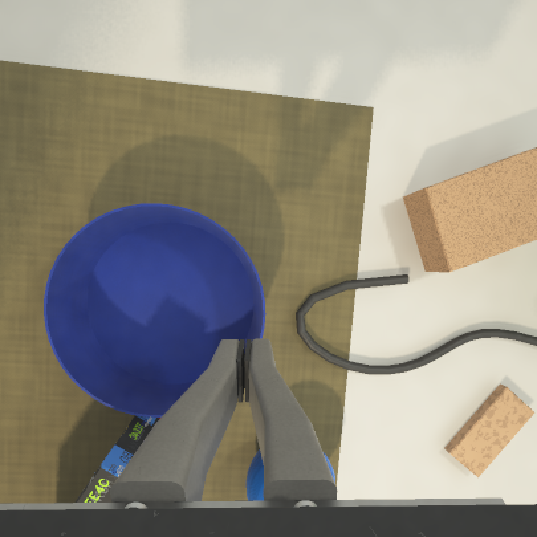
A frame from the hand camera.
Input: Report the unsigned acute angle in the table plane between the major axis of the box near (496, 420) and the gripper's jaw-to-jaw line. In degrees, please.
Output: 49 deg.
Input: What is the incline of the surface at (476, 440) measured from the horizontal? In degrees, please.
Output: 0 deg.
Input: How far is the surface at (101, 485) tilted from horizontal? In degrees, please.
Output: 0 deg.
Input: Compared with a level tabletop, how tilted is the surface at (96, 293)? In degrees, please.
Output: 1 deg.
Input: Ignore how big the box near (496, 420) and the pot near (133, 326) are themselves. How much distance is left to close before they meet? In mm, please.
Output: 166 mm.
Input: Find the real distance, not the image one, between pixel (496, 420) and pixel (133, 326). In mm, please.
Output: 263 mm.
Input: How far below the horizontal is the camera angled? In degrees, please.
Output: 85 deg.
